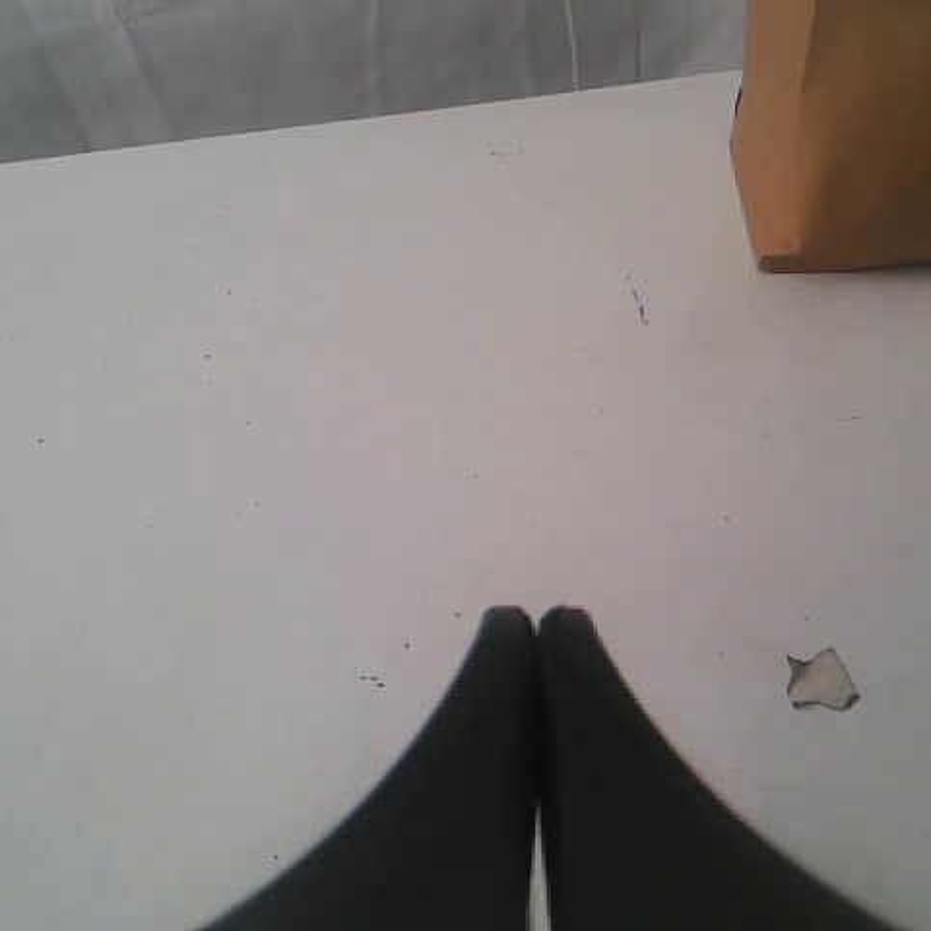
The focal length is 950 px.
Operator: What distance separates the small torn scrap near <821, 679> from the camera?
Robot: 29.6 centimeters
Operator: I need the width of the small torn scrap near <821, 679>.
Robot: 1.9 centimeters
